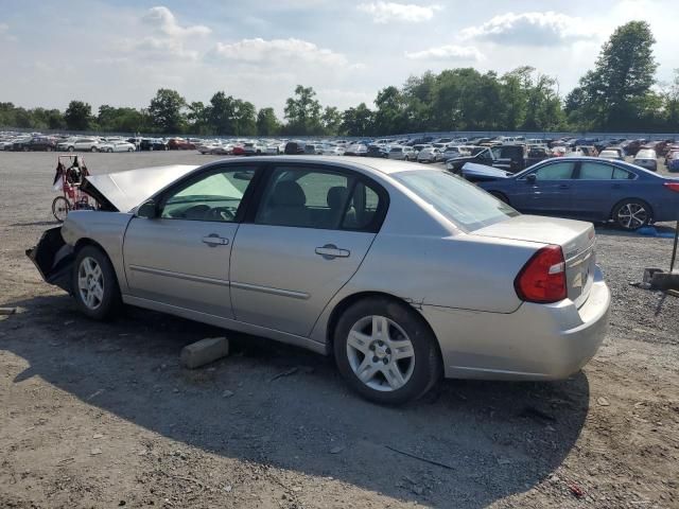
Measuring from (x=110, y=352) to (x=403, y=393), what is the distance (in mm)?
2534

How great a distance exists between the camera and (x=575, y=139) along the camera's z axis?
70.2 m

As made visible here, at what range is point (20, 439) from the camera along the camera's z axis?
335cm

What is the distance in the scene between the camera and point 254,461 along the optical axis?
3.15 meters

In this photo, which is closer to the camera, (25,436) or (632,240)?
(25,436)

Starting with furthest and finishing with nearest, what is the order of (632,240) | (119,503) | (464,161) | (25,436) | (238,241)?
(464,161) → (632,240) → (238,241) → (25,436) → (119,503)

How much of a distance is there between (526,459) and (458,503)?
2.00ft

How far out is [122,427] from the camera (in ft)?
11.5

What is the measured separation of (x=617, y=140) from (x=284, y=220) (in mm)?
73664

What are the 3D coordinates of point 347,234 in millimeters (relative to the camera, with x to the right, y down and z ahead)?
(54, -133, 3855)

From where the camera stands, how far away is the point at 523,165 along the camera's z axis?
21672mm

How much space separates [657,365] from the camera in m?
4.50

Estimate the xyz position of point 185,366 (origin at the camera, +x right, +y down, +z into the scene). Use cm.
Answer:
(-119, 86, 439)

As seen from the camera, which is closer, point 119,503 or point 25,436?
point 119,503

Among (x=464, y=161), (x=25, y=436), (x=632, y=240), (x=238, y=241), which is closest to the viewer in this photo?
(x=25, y=436)

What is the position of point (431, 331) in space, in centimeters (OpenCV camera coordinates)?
(58, 48, 359)

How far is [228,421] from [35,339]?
94.7 inches

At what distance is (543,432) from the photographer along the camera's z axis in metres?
3.49

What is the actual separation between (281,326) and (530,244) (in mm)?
1853

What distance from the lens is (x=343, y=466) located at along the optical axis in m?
3.12

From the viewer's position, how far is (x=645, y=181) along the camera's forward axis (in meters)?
11.6

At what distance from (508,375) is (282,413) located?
4.75 ft

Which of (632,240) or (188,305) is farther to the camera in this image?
(632,240)
